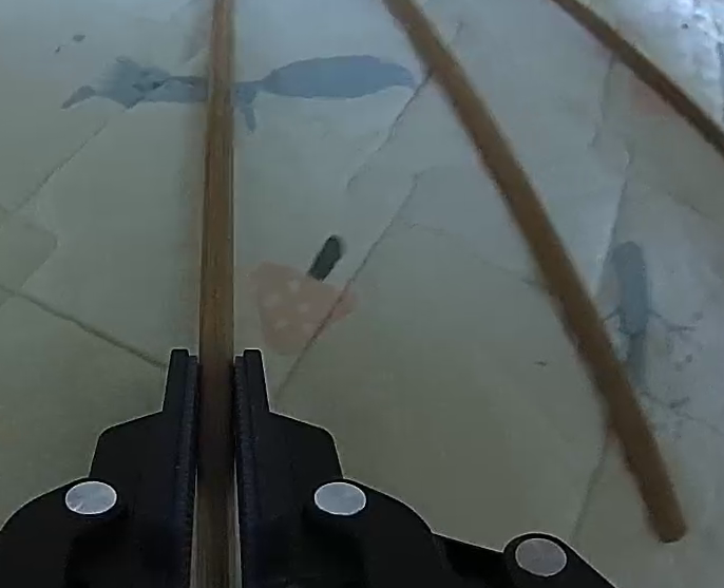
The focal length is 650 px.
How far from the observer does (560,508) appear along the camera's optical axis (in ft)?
0.488

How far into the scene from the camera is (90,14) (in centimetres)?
17.7

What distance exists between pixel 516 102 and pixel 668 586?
0.158m

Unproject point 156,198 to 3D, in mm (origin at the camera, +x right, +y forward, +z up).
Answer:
(-51, 154, 23)

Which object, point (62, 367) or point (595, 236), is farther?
point (595, 236)

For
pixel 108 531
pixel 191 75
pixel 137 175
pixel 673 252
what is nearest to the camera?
pixel 108 531

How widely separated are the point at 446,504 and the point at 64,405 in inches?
3.38

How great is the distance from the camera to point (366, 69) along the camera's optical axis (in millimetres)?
197

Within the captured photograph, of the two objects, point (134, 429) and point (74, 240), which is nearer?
point (134, 429)

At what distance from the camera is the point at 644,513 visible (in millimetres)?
154

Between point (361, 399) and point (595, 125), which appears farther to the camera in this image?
point (595, 125)

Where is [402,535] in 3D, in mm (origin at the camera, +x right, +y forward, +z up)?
(6, 79, -31)

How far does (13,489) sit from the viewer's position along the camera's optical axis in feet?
0.373

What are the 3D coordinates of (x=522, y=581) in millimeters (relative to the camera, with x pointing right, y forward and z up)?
(21, 72, -35)

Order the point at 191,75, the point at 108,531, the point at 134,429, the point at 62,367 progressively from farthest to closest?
the point at 191,75
the point at 62,367
the point at 134,429
the point at 108,531

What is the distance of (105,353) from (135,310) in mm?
12

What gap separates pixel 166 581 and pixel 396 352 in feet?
0.301

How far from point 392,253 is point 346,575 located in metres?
0.102

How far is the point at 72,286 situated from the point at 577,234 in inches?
5.62

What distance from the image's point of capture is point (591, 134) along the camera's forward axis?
216mm

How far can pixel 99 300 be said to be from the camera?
5.43 inches

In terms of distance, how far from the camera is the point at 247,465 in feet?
0.302

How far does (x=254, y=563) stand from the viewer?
0.251 feet
